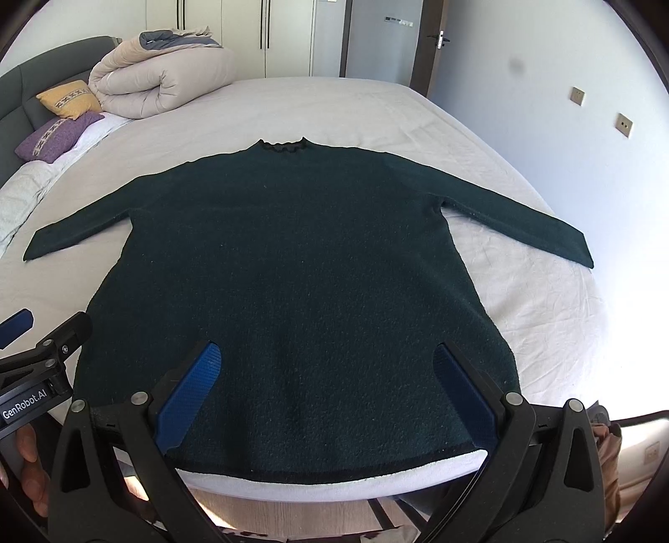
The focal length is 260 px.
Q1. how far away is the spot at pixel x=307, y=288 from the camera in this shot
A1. 0.320 m

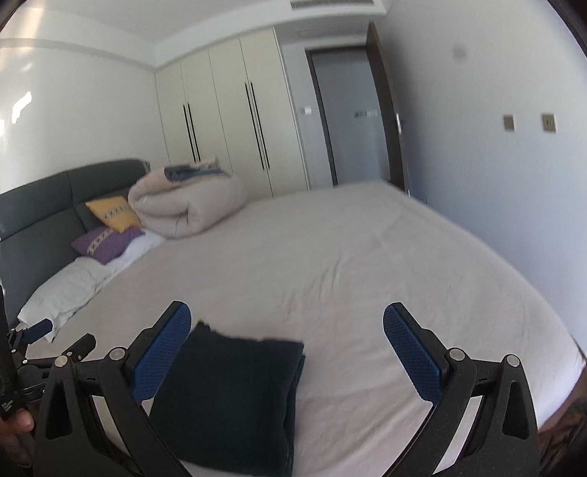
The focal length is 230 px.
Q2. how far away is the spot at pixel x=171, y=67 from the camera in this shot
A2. 2.510 m

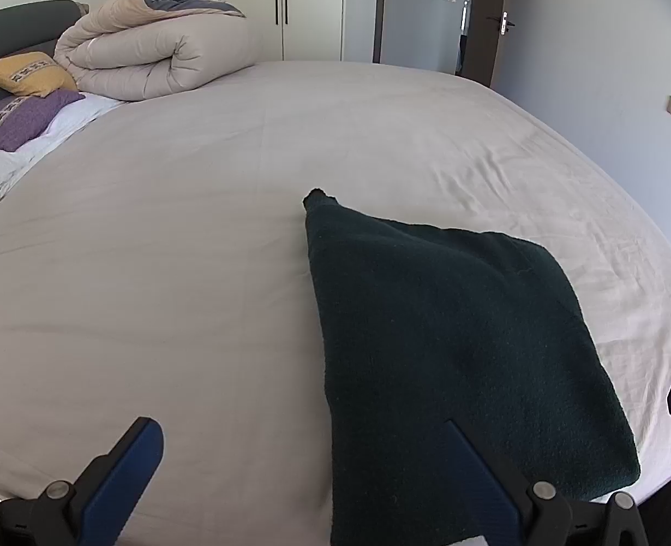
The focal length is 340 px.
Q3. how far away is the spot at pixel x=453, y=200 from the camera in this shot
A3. 0.405 m

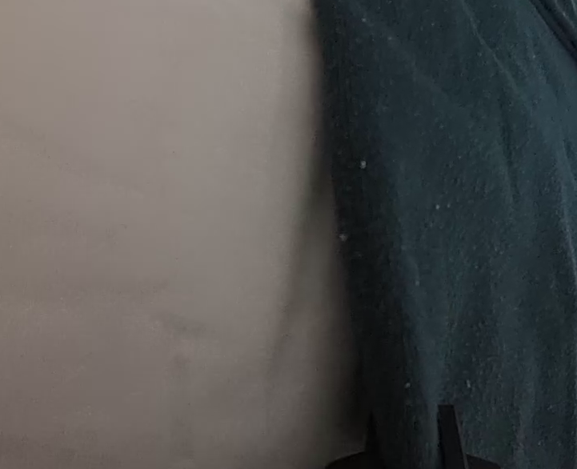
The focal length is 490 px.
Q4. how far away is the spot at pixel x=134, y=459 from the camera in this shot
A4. 0.089 m

